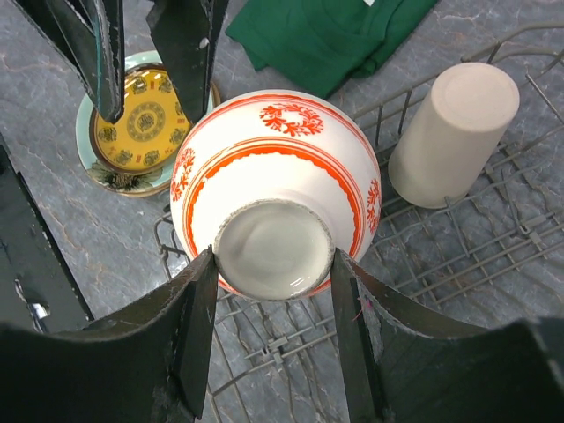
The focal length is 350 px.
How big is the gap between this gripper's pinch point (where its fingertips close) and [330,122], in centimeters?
6.5

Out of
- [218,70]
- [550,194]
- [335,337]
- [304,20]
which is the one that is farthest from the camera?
[218,70]

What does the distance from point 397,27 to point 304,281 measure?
0.39 m

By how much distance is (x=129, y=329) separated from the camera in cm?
7.1

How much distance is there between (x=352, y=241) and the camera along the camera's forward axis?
151 millimetres

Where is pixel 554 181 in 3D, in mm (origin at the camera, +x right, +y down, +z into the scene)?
(285, -31, 354)

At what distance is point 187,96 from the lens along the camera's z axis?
20.5 cm

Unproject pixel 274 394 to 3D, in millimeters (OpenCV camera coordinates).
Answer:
(-7, 196, 368)

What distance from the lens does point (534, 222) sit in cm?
34.7

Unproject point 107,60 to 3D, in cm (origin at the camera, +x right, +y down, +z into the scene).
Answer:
(-7.6, -6.7, 15.0)

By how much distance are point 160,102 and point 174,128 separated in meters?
0.04

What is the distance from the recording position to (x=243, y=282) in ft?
0.46

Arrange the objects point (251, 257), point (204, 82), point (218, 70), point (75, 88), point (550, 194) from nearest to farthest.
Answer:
point (251, 257)
point (204, 82)
point (550, 194)
point (218, 70)
point (75, 88)

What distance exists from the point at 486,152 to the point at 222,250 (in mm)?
237

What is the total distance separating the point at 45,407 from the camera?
3.1 cm

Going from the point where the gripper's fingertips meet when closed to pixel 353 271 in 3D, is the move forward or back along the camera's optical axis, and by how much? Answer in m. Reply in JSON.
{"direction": "back", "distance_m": 0.034}

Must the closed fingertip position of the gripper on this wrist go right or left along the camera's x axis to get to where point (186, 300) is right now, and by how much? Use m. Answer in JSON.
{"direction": "left", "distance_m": 0.023}

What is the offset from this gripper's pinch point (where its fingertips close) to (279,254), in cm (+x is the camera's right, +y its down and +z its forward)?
(0.2, -0.4, -1.0)

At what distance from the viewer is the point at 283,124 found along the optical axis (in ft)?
0.47

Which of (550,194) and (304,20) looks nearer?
(550,194)

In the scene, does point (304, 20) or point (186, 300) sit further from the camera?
point (304, 20)

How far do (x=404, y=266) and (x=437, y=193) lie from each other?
0.290ft

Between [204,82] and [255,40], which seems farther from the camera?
[255,40]

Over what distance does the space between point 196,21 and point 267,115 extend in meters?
0.09

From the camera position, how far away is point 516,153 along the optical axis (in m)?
0.36

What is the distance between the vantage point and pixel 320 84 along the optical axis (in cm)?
41.4

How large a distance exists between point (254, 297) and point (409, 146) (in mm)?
224
